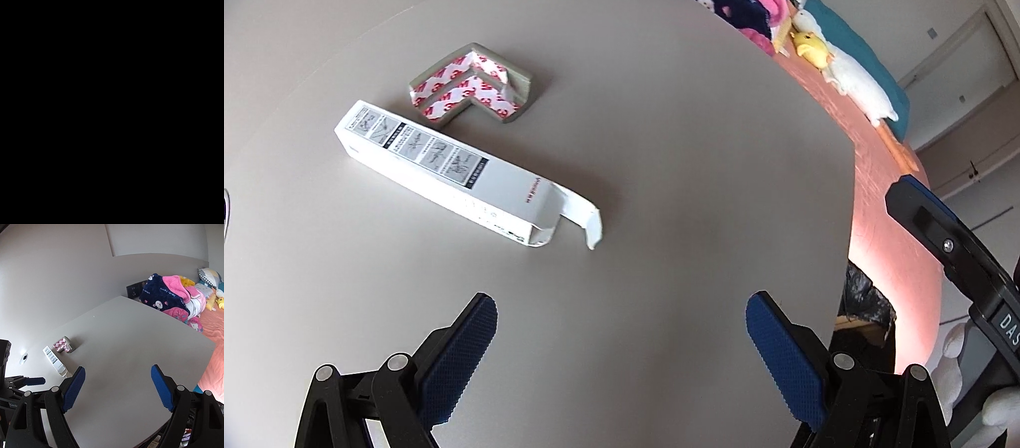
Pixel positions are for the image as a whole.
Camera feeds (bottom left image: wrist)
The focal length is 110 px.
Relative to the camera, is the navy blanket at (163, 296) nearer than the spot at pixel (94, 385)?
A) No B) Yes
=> A
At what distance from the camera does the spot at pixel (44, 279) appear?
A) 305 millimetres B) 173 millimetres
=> A
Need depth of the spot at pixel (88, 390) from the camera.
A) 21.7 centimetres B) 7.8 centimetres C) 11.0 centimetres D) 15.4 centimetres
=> A
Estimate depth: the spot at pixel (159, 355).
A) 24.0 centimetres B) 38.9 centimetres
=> A
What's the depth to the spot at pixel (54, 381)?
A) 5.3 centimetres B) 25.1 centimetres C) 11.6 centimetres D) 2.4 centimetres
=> B
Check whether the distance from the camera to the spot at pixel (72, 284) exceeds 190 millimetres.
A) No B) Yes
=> B
